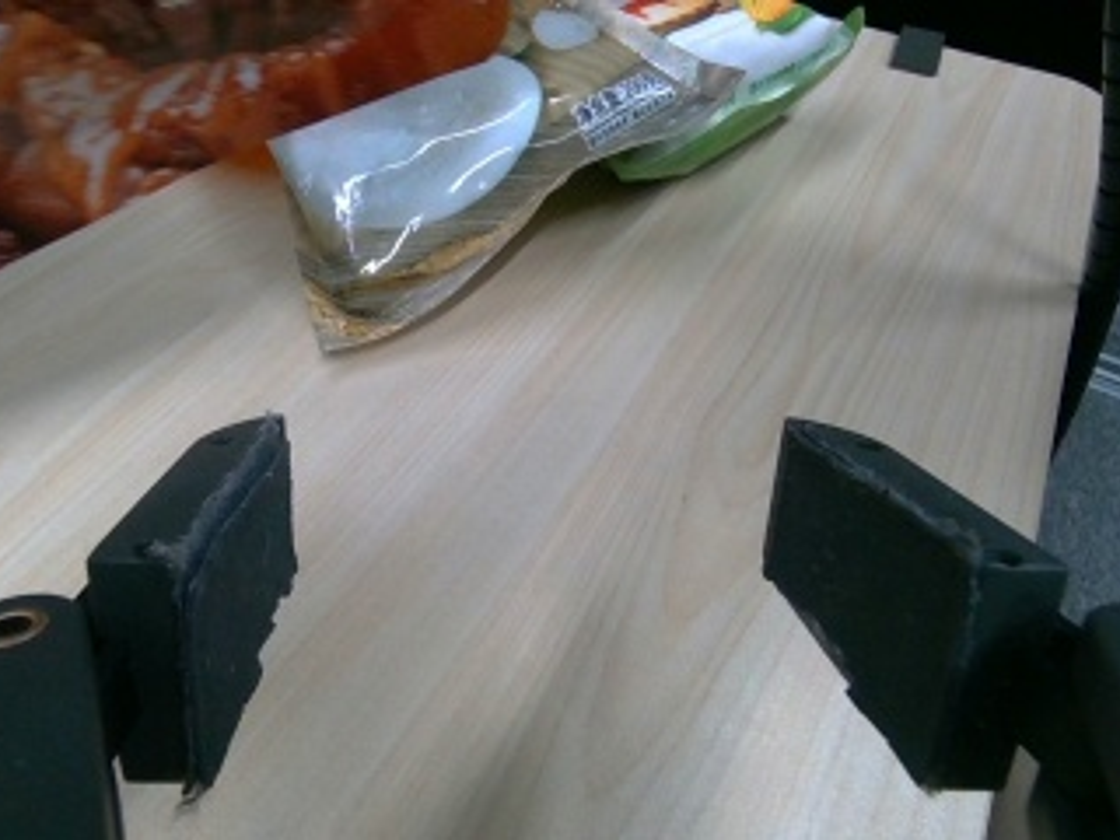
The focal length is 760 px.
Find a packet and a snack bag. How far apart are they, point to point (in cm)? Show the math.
Packet: pixel (421, 176), depth ≈ 22.7 cm
Snack bag: pixel (761, 36), depth ≈ 26.3 cm
Gap in the image plane ≈ 13.2 cm
Depth gap = 26.3 - 22.7 = 3.6 cm
Distance = √(gap in the image plane² + depth gap²) = √(13.2² + 3.6²) = 13.7 cm
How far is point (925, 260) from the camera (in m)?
0.260
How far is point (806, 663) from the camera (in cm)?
16.6
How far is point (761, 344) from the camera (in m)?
0.231
